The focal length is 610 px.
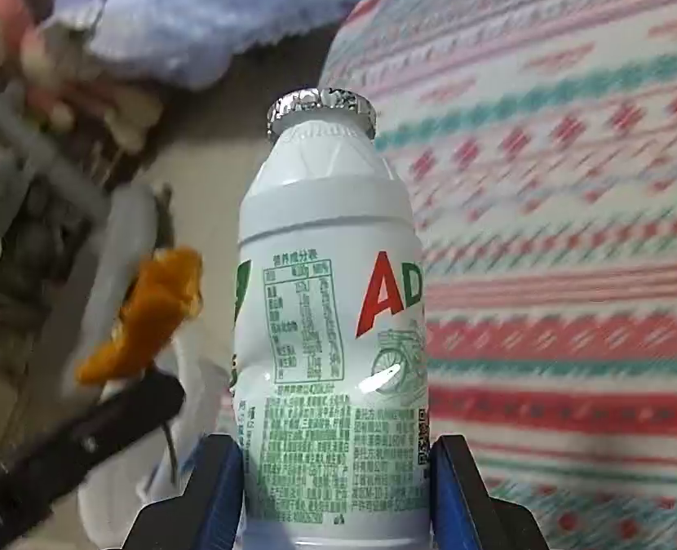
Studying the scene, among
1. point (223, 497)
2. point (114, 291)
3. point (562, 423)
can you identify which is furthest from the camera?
point (114, 291)

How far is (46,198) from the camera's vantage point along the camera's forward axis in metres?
1.58

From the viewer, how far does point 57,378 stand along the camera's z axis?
1.18m

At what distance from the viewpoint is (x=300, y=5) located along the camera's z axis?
0.63 metres

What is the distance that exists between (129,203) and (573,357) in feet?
4.00

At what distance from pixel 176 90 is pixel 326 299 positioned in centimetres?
176.4

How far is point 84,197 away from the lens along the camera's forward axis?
1.27 meters

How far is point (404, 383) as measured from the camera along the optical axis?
96 mm

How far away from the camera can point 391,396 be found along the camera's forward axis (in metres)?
0.09

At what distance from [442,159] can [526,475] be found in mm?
159

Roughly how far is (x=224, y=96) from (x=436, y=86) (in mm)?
1190

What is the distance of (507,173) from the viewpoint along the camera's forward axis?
0.26m

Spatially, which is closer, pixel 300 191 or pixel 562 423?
pixel 300 191

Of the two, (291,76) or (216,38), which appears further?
(291,76)

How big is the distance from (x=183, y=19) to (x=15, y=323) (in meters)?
1.12

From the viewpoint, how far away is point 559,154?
0.24m

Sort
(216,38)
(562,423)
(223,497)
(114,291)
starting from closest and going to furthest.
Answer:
(223,497), (562,423), (216,38), (114,291)

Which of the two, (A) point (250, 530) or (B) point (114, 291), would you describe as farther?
(B) point (114, 291)

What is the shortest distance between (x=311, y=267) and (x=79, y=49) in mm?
1440

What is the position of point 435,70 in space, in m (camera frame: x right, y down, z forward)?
(0.054, -0.115, 0.323)

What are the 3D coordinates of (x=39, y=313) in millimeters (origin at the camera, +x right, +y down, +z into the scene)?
(-860, 107, 1592)

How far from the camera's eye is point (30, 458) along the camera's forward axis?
149mm

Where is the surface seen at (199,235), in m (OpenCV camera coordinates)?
(-0.279, -0.080, 1.195)
